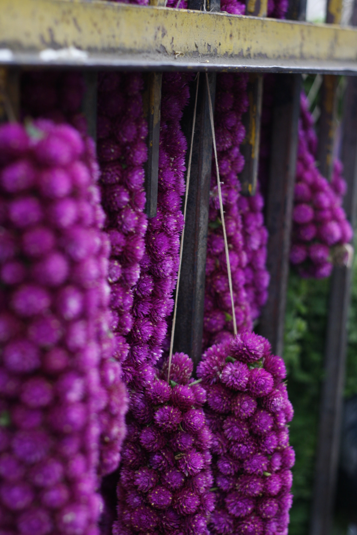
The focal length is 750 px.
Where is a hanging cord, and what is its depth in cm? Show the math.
Location: (182, 233)
Endpoints: (167, 381), (197, 75)
Size in pixels = √((197 - 167)² + (381 - 75)²) = 307 px
True size ≈ 29.0 cm
Depth = focal length · true size / size in pixels = 750 · 29.0 / 307 = 70.8 cm
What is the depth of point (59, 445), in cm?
51.8
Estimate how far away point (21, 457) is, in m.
0.51
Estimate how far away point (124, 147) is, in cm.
62.2
